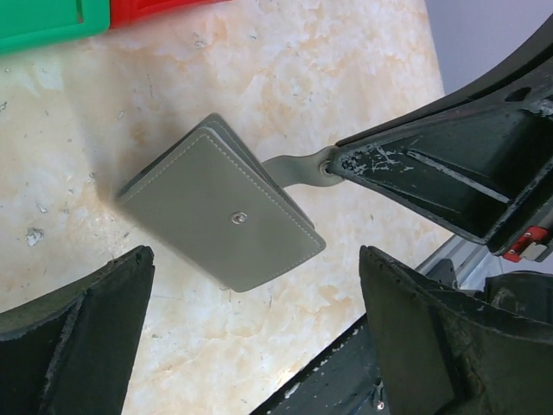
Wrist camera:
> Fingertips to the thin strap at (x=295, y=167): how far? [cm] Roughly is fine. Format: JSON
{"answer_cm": 7}
